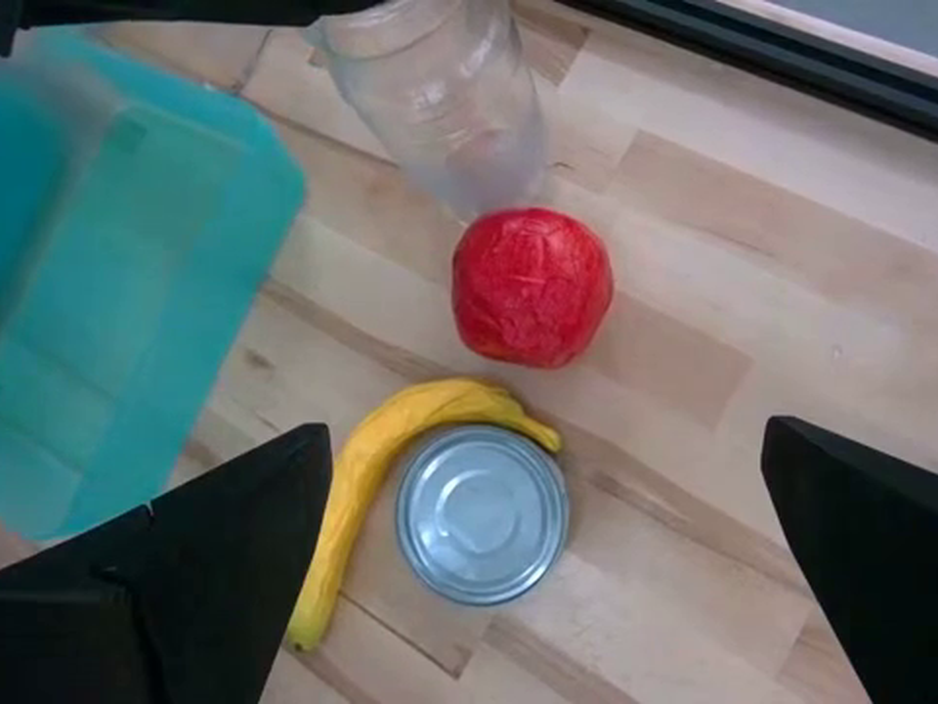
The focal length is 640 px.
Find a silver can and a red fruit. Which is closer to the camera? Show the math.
Silver can: pixel (481, 495), depth ≈ 31.3 cm
Red fruit: pixel (534, 282), depth ≈ 27.6 cm
Compare the depths: 27.6 < 31.3
Answer: red fruit
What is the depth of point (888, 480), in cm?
8.0
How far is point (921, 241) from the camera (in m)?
0.313
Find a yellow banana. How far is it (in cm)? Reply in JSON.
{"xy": [442, 401], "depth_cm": 32.4}
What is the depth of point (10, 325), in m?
0.433
